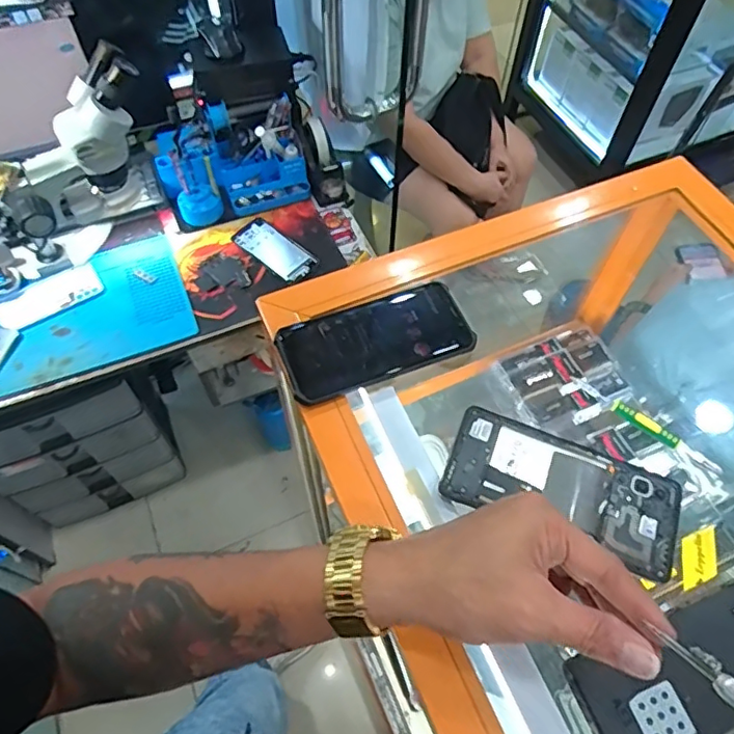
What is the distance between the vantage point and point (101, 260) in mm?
983

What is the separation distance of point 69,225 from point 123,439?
486 mm

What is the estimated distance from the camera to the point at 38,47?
0.822 metres

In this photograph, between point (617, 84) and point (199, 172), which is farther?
point (617, 84)

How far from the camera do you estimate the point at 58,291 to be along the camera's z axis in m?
0.947

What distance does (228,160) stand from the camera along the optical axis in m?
1.051

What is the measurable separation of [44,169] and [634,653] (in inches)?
36.14

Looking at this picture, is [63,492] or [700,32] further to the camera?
[700,32]

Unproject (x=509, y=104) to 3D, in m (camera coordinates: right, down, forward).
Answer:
(0.551, -1.019, 2.197)

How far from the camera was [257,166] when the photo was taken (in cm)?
106.1

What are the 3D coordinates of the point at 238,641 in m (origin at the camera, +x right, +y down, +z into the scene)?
(-0.072, 0.153, 0.332)

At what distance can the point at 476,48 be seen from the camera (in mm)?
1355

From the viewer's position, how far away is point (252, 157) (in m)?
1.054

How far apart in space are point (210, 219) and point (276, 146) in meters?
0.180

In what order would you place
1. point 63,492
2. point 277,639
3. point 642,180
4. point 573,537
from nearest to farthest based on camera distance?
point 573,537 → point 277,639 → point 642,180 → point 63,492

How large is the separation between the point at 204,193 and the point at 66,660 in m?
0.824

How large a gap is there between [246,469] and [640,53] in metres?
1.613

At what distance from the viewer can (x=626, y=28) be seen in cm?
161.7

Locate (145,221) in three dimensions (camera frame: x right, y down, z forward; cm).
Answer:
(-39.7, -26.2, 103.5)

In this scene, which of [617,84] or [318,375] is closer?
[318,375]

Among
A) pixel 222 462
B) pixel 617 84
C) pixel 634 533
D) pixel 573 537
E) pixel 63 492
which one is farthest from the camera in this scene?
pixel 617 84

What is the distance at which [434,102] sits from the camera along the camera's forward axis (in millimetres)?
1373

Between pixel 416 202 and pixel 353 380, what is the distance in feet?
3.506
